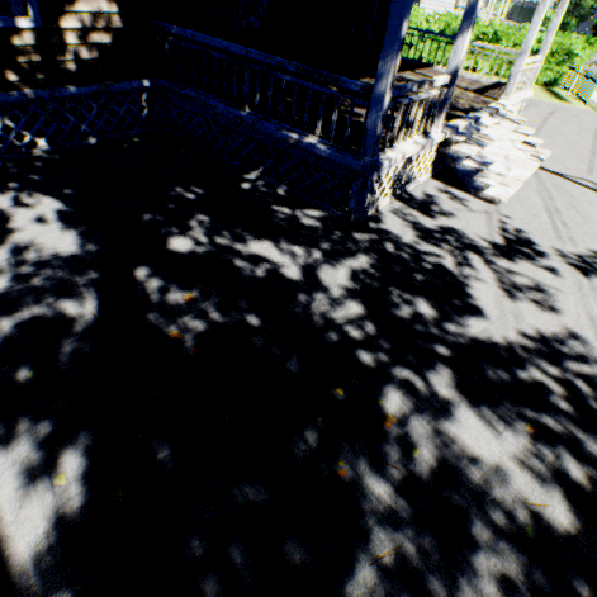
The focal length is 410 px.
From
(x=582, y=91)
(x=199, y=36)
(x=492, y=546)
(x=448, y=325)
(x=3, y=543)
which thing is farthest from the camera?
(x=582, y=91)

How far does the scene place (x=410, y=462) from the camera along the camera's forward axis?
11.7ft

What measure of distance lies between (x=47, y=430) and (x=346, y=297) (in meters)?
3.27

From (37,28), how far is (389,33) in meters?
5.32

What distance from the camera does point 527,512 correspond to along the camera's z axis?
11.0 ft

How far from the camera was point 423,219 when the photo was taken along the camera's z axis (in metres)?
6.91

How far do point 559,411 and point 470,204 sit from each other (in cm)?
464

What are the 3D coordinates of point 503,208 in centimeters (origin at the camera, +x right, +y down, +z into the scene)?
(405, -179, 766)

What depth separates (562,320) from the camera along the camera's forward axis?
5243 mm

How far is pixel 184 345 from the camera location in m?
4.23

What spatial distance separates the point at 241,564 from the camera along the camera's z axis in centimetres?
289

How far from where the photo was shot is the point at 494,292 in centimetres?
554

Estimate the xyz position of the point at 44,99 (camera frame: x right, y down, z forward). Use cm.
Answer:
(-418, -332, 663)

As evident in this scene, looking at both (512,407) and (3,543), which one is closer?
(3,543)

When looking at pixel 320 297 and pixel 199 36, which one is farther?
pixel 199 36

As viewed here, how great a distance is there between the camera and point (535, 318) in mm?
5199

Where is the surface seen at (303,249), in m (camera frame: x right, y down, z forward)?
(0.09, -0.73, 5.79)

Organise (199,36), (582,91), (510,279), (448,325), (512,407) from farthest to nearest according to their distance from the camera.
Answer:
(582,91), (199,36), (510,279), (448,325), (512,407)

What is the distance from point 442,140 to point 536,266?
3.24 meters

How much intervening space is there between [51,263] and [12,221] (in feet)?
3.89

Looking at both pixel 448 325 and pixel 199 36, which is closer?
pixel 448 325

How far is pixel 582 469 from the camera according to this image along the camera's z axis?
3.67m

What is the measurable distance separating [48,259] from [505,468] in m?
5.38
